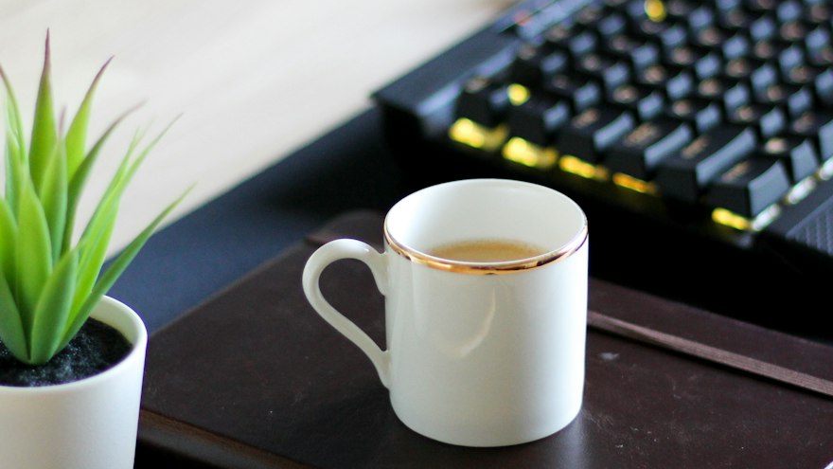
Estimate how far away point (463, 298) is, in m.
1.261
